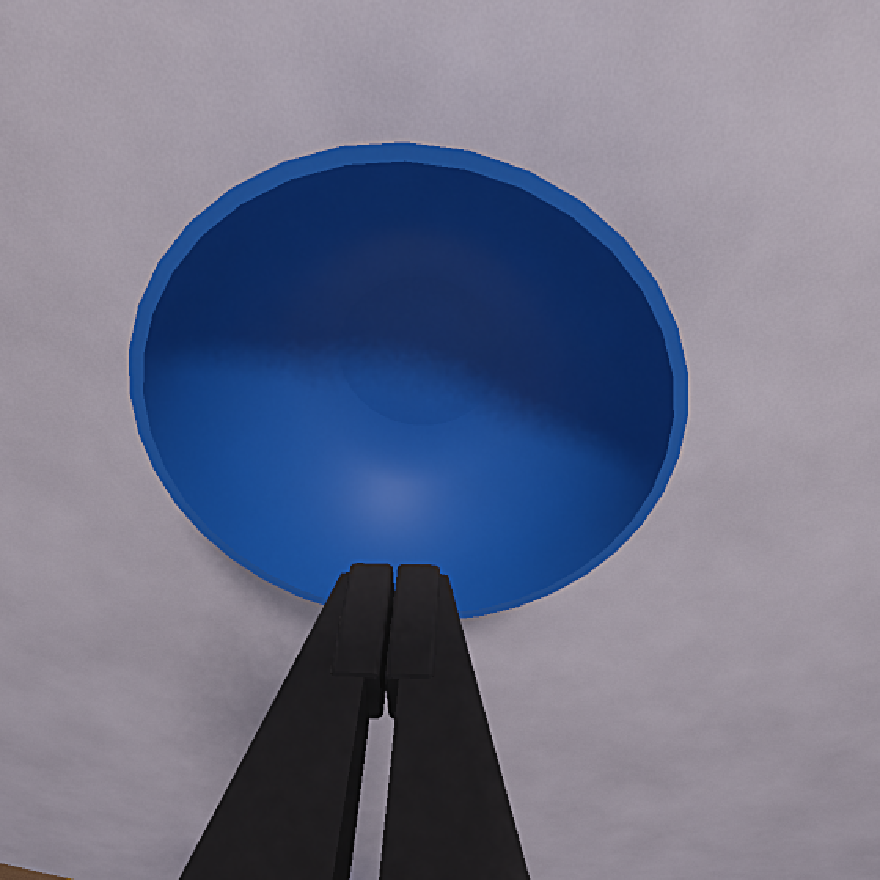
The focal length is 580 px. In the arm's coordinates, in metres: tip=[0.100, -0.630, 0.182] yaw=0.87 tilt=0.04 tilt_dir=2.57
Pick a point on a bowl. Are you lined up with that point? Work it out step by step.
Bowl: at (409, 374)
Spot straight below the gripper: (423, 374)
Offset right in the image ≈ -0.004 m
Offset up in the image ≈ 0.000 m
Image right, in the arm's axes = (cos(yaw), sin(yaw)) = (cos(0.87), sin(0.87)) = (0.645, 0.764)
Image up, in the arm's axes = (-sin(yaw), cos(yaw)) = (-0.764, 0.645)
Move = offset right * image right + offset up * image up = -0.004 * (0.645, 0.764) + 0.000 * (-0.764, 0.645) = (-0.003, -0.003) m
New position = tip + move = (0.100, -0.630) + (-0.003, -0.003) = (0.097, -0.633) m
Distance to move = sqrt((-0.003)^2 + (-0.003)^2) = 0.004 m
Lined up (within 0.02 m)? 0.004 < 0.02, so yes
